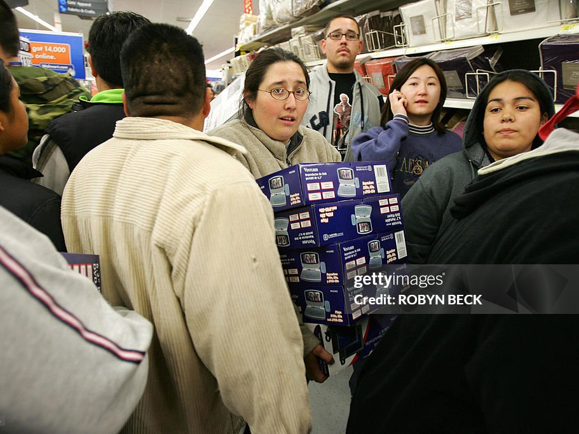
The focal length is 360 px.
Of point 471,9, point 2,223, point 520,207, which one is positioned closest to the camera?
point 2,223

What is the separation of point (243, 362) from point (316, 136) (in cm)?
123

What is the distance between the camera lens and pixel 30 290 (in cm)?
38

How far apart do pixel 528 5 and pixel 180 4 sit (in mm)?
11018

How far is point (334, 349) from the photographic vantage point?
1109 millimetres

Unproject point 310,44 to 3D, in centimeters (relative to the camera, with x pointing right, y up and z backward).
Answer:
(22, 182, -380)

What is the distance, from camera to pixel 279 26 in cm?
446

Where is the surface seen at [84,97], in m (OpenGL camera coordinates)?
(-0.99, 0.58, -1.71)

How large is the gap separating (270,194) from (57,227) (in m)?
0.62

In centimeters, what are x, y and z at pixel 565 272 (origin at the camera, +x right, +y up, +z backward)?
(49, -10, -64)

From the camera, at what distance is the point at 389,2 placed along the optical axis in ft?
10.8

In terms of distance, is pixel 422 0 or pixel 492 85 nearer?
pixel 492 85

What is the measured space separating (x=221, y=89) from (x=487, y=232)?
6.98 m

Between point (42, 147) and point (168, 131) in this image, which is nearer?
point (168, 131)

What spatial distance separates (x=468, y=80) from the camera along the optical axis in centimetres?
216

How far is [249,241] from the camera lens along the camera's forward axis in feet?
2.61

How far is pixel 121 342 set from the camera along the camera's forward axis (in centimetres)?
48

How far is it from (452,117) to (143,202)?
2.50 meters

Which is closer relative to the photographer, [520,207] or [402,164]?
[520,207]

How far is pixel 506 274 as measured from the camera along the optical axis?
72cm

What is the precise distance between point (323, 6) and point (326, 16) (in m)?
0.34

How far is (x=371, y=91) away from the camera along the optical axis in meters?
2.64

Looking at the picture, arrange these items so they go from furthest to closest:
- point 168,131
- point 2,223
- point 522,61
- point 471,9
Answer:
point 522,61 > point 471,9 > point 168,131 > point 2,223
